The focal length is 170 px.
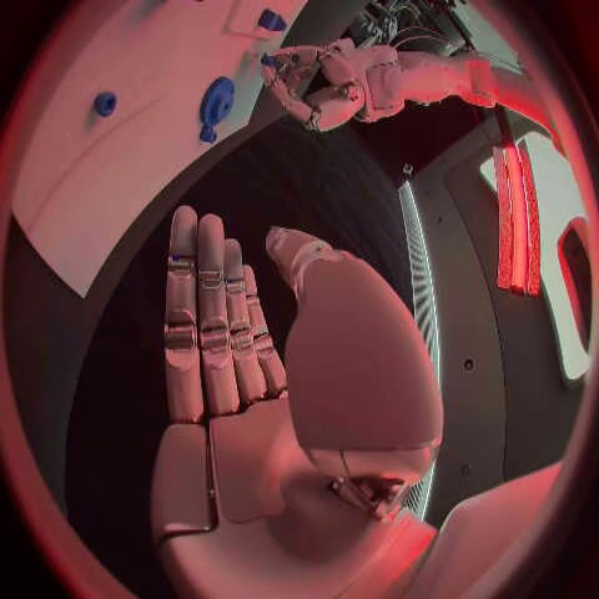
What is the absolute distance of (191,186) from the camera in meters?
0.266

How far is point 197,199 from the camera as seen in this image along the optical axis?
28.3cm

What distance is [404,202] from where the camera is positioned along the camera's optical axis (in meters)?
2.191

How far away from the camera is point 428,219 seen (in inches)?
67.55

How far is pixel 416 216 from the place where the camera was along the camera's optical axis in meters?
1.938

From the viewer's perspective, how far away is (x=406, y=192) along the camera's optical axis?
7.243ft

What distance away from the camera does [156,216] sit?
0.679 ft

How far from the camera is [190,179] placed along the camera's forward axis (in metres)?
0.254

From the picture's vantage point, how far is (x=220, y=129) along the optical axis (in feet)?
0.719

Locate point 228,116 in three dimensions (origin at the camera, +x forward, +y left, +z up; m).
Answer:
(0.215, 0.116, 0.255)
